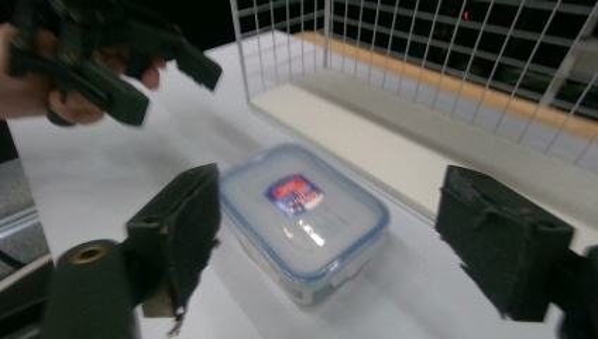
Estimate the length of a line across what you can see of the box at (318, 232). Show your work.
Real size ≈ 12.4 cm
Edges: (248, 161), (357, 271)
Apparent size = sqrt((357 - 248)^2 + (271 - 161)^2) = 155 px
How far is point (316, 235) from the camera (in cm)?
20.2
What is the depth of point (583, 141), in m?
0.340
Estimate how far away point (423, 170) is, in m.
0.304
